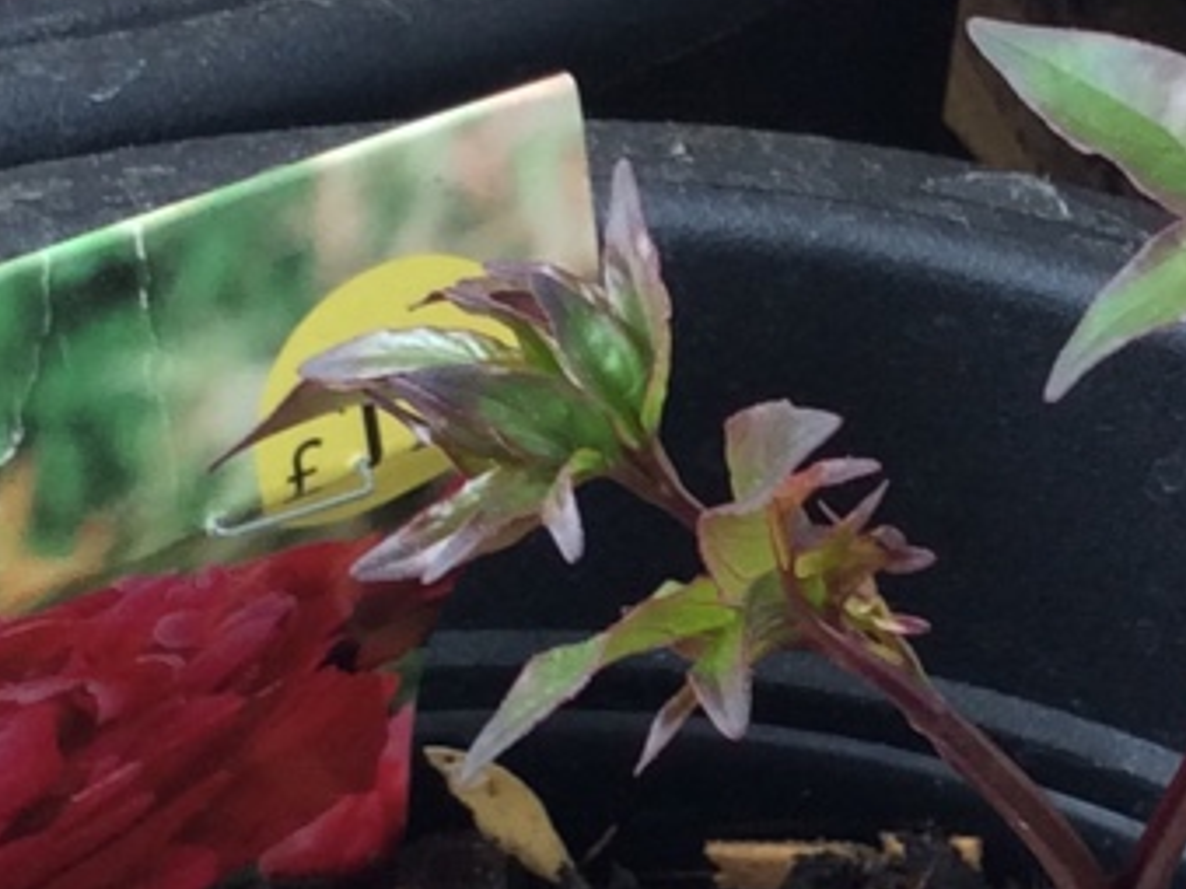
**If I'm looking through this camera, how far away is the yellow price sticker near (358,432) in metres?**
approximately 0.686 m

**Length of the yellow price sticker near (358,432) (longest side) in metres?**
approximately 0.041 m

